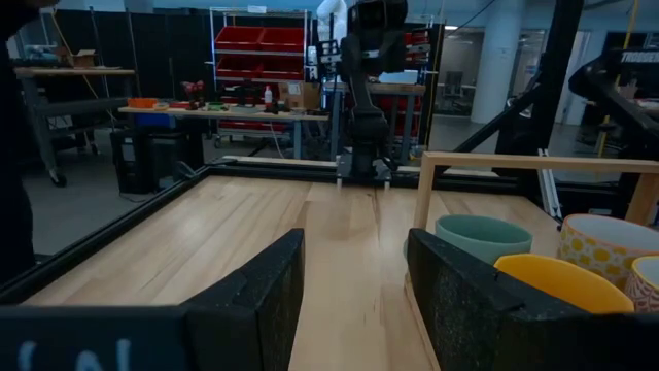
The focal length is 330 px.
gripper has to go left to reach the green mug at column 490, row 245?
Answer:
No
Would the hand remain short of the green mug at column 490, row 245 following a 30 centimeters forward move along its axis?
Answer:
No
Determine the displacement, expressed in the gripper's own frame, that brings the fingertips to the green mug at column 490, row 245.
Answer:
Right 12.6 centimeters, down 8.8 centimeters, forward 15.6 centimeters
